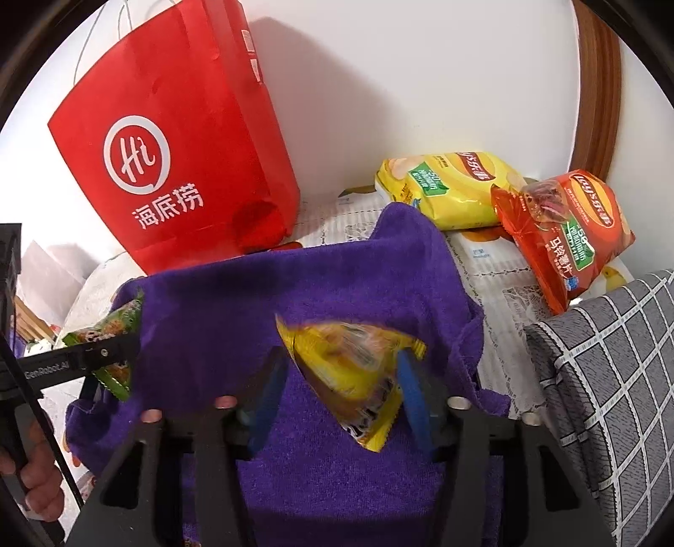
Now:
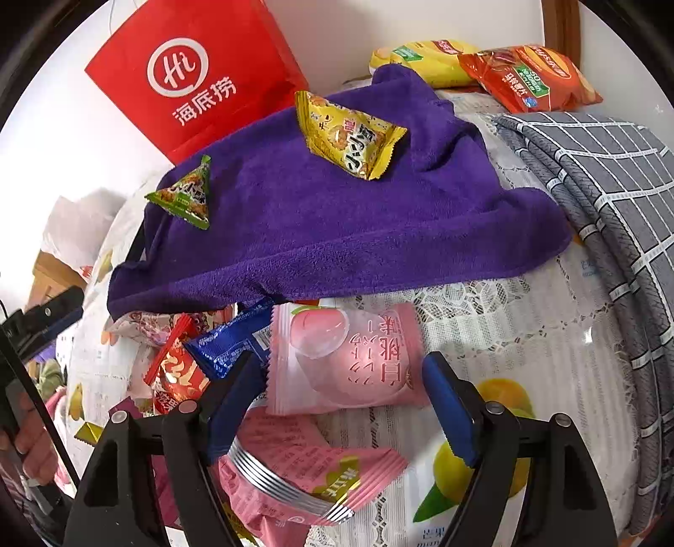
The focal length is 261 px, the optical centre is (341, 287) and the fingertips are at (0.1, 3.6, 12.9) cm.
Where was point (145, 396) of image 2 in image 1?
out of view
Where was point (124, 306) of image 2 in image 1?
[84, 454]
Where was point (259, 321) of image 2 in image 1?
out of view
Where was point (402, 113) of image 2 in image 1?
[410, 298]
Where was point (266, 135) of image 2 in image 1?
[228, 283]
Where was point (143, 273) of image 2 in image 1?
[96, 417]
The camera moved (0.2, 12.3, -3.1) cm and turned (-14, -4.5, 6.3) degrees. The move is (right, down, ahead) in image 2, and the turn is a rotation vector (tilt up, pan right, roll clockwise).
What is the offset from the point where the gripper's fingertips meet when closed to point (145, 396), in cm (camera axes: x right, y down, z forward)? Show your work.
In image 1: out of view, so can't triangulate
Estimated depth ≈ 13.6 cm
Right of the camera ≈ -14.2 cm
Down from the camera ≈ 7.9 cm
Offset = (right, down, depth) - fingertips = (-14.2, 7.9, 13.6) - (0.1, 3.6, 12.9) = (-14.3, 4.3, 0.7) cm
Between the fingers? no
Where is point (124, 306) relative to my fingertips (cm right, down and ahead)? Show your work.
In image 1: (84, 454)
Lens distortion: too large to triangulate
Estimated depth ≈ 17.7 cm
Right of the camera ≈ -19.9 cm
Down from the camera ≈ 1.8 cm
Offset = (right, down, depth) - fingertips = (-19.9, 1.8, 17.7) - (0.1, 3.6, 12.9) = (-20.0, -1.8, 4.8) cm
Between the fingers? no
